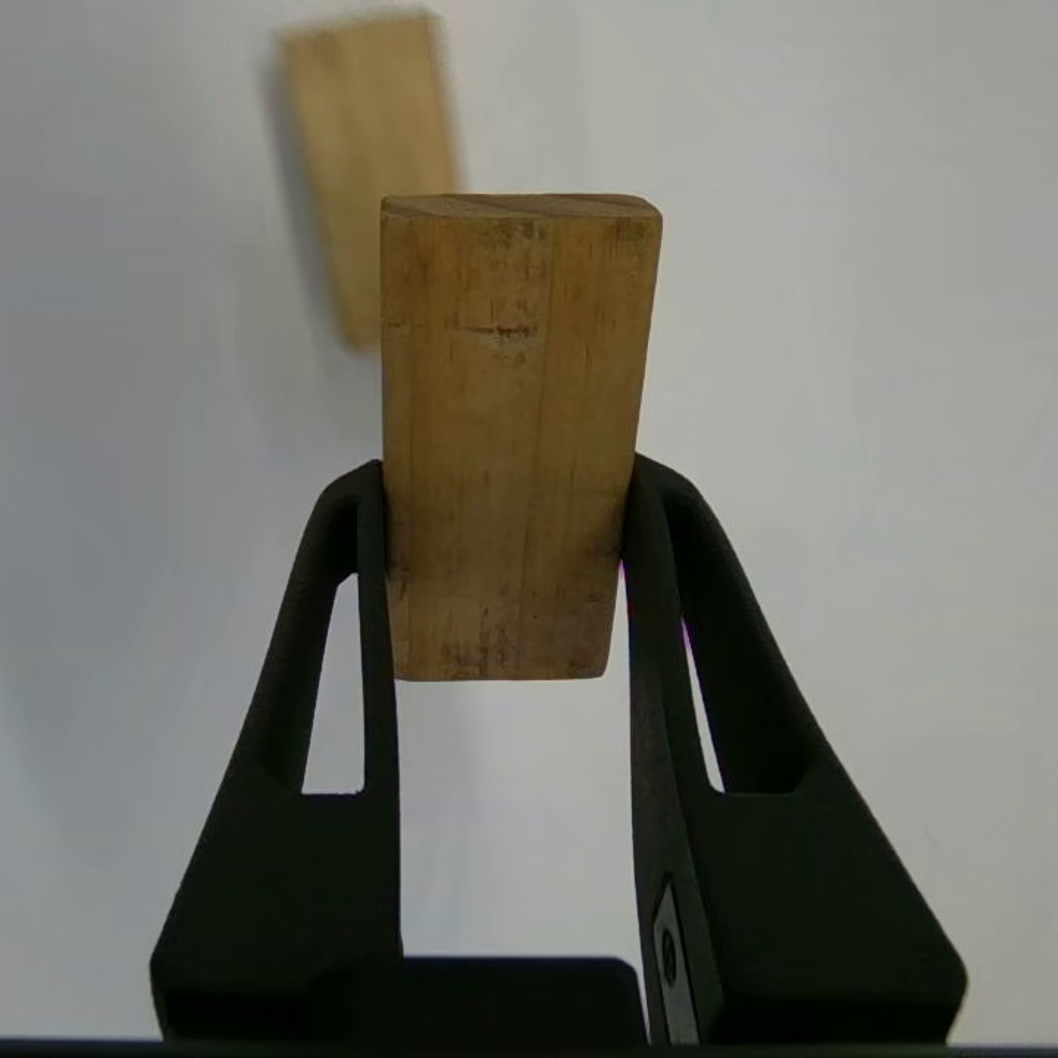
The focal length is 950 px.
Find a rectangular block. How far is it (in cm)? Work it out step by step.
Location: (362, 68)
Endpoints: (312, 193), (454, 166)
Span in the image = sqrt((454 - 312)**2 + (193 - 166)**2) = 145 px
True span ~ 3.1 cm
Distance from the camera = focal length * true span / span in the image = 950 * 3.1 / 145 = 20.3 cm
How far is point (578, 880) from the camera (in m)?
0.31
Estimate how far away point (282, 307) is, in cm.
24.4
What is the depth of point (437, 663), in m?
0.14
